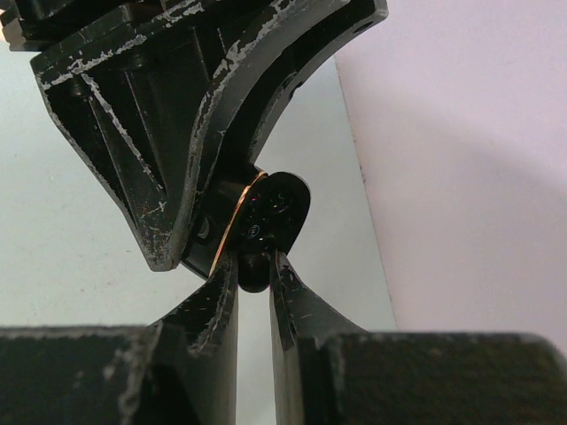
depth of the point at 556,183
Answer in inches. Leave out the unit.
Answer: 22.9
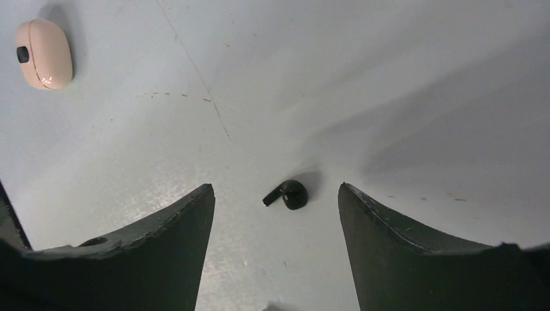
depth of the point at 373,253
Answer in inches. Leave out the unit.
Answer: 3.8
